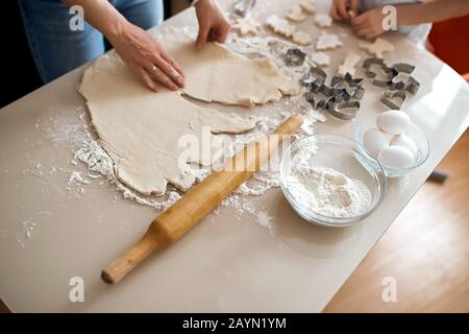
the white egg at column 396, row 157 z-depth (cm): 113.2
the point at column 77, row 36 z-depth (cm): 131.3
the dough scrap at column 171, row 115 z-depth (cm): 121.1
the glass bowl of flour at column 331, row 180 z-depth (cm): 111.9
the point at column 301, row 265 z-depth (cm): 103.9
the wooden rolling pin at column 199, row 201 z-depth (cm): 104.9
